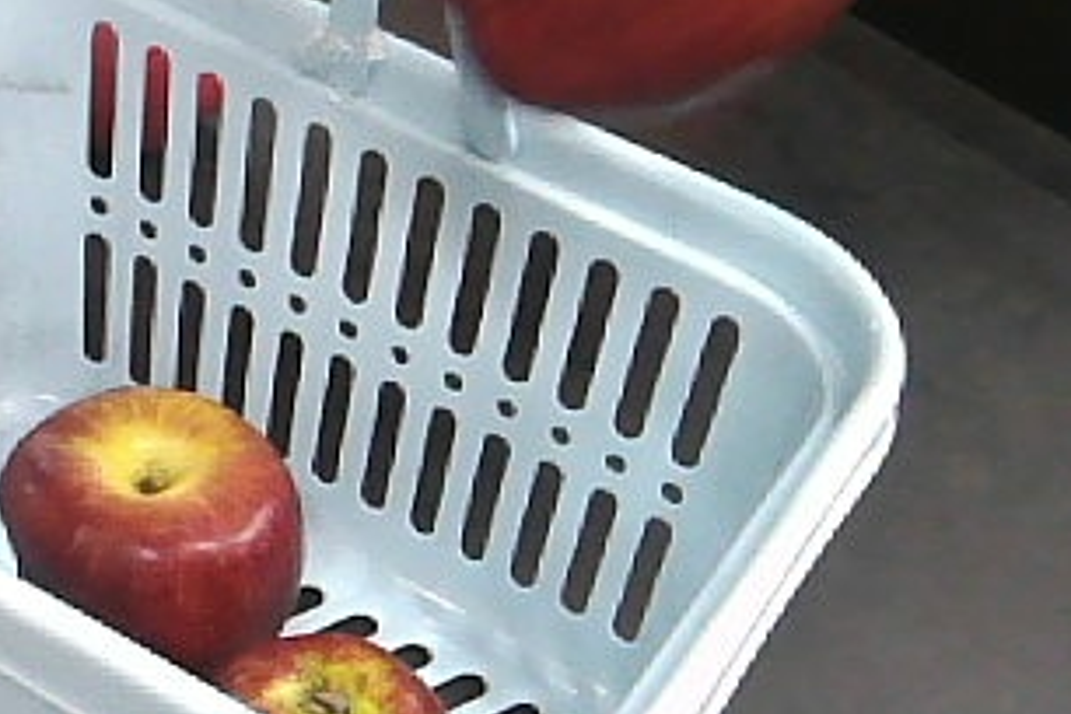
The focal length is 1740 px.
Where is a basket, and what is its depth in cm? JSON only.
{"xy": [47, 152], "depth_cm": 46.3}
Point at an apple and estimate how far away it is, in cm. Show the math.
Location: (148, 502)
Opposite edges: (27, 436), (295, 587)
Apparent span = √((295 − 27)² + (587 − 436)²) = 308 px
Physical span ≈ 7.3 cm
Distance = focal length × physical span ÷ apparent span = 1740 × 7.3 ÷ 308 = 41.2 cm
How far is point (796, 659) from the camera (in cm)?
51.0
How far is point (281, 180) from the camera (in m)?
0.430
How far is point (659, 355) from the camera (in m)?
0.450
